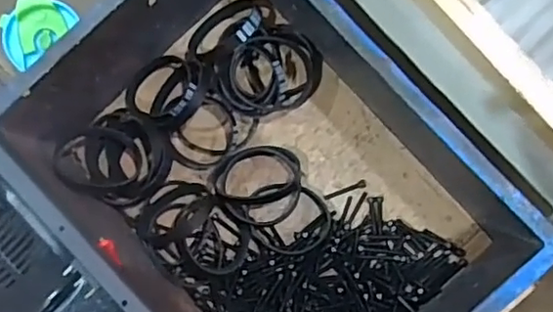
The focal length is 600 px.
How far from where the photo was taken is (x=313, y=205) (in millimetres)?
717

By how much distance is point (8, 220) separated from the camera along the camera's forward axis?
0.45 metres

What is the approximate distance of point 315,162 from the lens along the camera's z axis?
72.7 cm

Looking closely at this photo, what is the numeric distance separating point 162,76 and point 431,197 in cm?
35.6

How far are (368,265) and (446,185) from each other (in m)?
0.13

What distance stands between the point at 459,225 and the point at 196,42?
1.248 ft

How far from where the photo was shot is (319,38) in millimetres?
739

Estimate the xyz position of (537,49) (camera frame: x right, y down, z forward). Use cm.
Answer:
(41.9, -16.8, 98.1)

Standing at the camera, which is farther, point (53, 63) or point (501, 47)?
point (53, 63)

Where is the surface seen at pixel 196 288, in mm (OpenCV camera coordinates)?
(-96, 161, 721)

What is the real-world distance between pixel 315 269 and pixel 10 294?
0.36 metres

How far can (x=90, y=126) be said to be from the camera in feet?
2.38

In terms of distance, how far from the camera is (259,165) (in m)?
0.73

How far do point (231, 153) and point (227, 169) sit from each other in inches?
0.79

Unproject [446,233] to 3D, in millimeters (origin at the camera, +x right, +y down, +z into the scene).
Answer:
(198, 91, 698)

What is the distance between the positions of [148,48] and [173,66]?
0.04m

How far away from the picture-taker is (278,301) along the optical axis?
698 mm

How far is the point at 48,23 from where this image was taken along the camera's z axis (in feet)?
2.48

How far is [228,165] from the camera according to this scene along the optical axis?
0.71 metres
